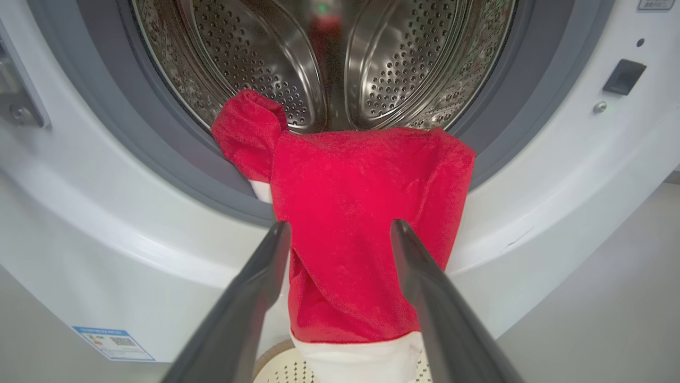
**Question:** what is the distance from camera to the spot at 428,68 minus the distance to the spot at 163,281
**Answer:** approx. 0.241 meters

**Question:** Please determine whether the spot at 279,163 is closer to the camera than the spot at 344,104.
**Answer:** yes

**Question:** Please report the distance between the lens and the spot at 115,134.
**Answer:** approx. 0.181 meters

**Question:** What distance separates the spot at 67,182 from the camera?
**Answer:** approx. 0.202 meters

**Question:** Give me the depth of the spot at 259,124.
**Answer:** approx. 0.252 meters

